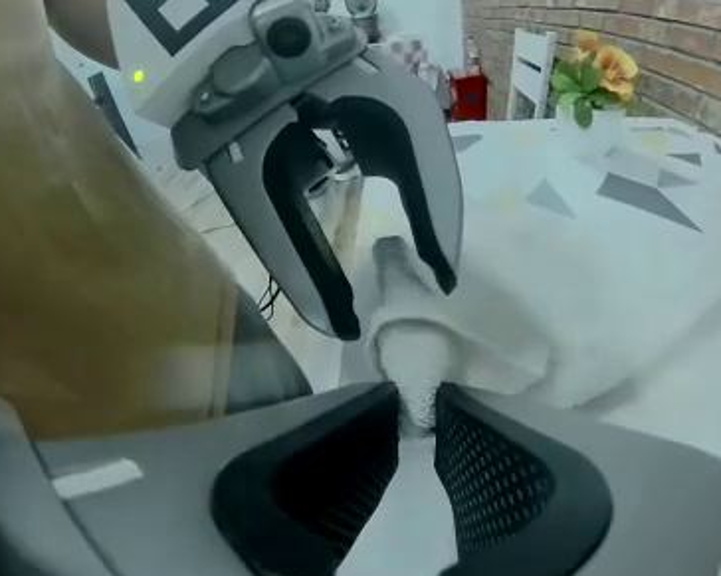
Operator: Would you say the point at (561, 258) sits under 100 mm away from the camera?
Robot: No
Operator: what's the real distance the point at (508, 155) to the point at (492, 46)
Measure in mm. Roughly is fine.
Robot: 1532 mm
Operator: Tell me how far into the scene the point at (668, 379) sits, measured from the camera. Measure in mm. Roughly is fine.
Robot: 119 mm
Operator: How far are the point at (561, 258) and the point at (585, 311) from each other? Measure in mm. Roughly is fine.
Robot: 53 mm
Operator: Tell me the distance between the camera and the point at (492, 46). Measure in mm. Roughly is fine.
Robot: 1192 mm
Operator: Is it the point at (508, 155) or the point at (282, 236) that's farther from the camera?
Robot: The point at (508, 155)
Operator: Distance from camera: which is greater, the point at (585, 311) or the point at (634, 129)?
Robot: The point at (634, 129)
